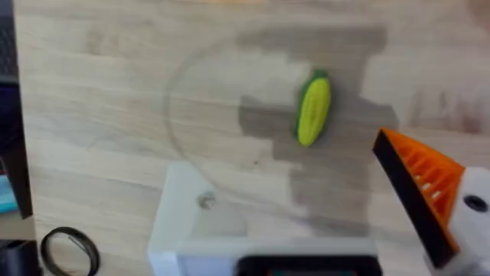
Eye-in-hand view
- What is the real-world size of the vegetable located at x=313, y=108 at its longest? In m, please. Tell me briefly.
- At its longest, the vegetable located at x=313, y=108 measures roughly 0.102 m.
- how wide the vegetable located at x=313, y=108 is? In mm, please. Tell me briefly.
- The real-world width of the vegetable located at x=313, y=108 is close to 35 mm.
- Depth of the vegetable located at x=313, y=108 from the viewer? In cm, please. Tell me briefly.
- The z-distance from the camera to the vegetable located at x=313, y=108 is 32.2 cm.
